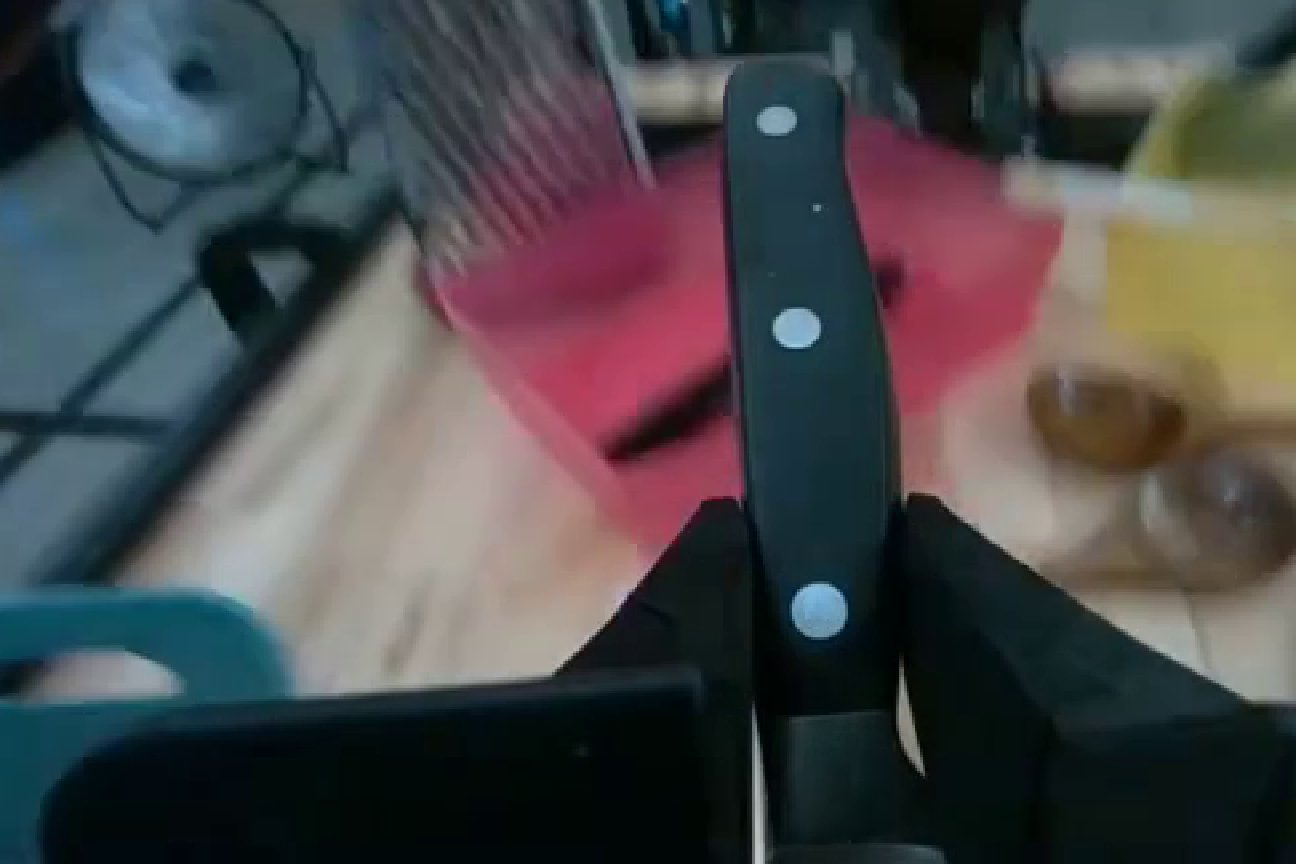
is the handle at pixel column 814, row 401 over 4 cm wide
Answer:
No.
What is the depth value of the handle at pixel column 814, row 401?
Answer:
Approx. 10.1 cm.
